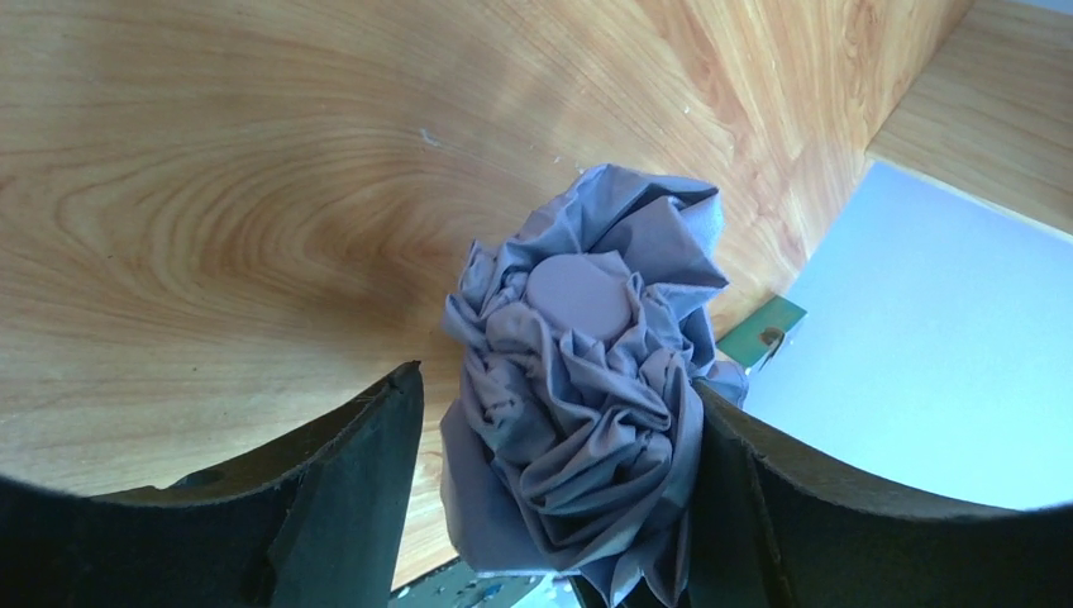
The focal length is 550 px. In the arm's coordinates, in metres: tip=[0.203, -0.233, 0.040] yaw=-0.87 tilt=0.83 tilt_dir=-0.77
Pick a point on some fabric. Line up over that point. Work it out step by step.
Fabric: at (575, 316)
Going straight down, the gripper lands at: (450, 304)
Error right in the image ≈ -0.007 m, after correcting for the viewing angle (in raw pixels, the point is right of the landing spot)
Error up in the image ≈ 0.040 m, after correcting for the viewing angle (in raw pixels, the point is below the landing spot)
Image right, in the arm's axes = (cos(yaw), sin(yaw)) = (cos(-0.87), sin(-0.87)) = (0.645, -0.764)
Image up, in the arm's axes = (-sin(yaw), cos(yaw)) = (0.764, 0.645)
Move = error right × image right + error up × image up = -0.007 × (0.645, -0.764) + 0.040 × (0.764, 0.645) = (0.026, 0.031) m
New position = tip + move = (0.203, -0.233) + (0.026, 0.031) = (0.229, -0.202) m
Distance to move = √(0.026² + 0.031²) = 0.040 m
Lined up to begin with (within 0.02 m)? 0.040 ≥ 0.02, so no
